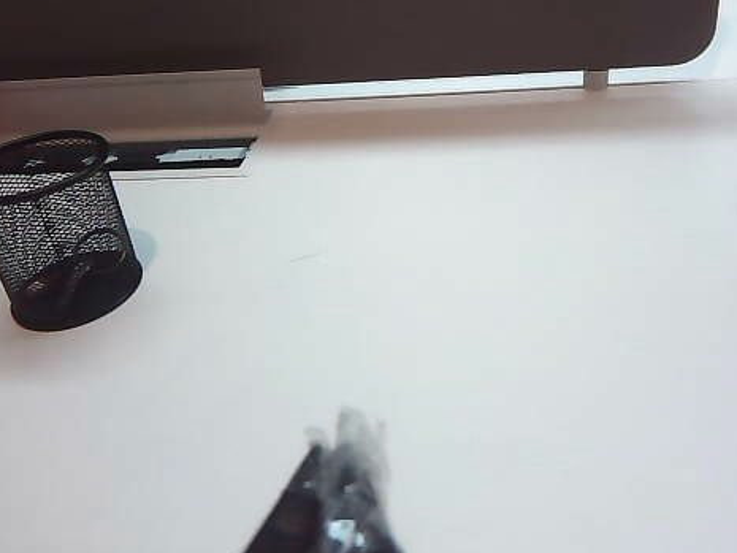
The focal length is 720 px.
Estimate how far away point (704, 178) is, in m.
0.542
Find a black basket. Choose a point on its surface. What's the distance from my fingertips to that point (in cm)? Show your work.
Where the fingertips would meet: pixel (333, 455), depth: about 9.6 cm
Black basket: pixel (40, 197), depth: about 41.4 cm
Forward = object depth - fingertip depth = 41.4 - 9.6 = 31.8 cm
Right of the fingertips: about -19.7 cm
Down from the fingertips: about -2.5 cm
Total distance = sqrt(forward^2 + right^2 + down^2) = sqrt(31.8^2 + (-19.7)^2 + (-2.5)^2) = 37.5 cm
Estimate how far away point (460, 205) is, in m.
0.541
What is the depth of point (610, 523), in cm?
30.8
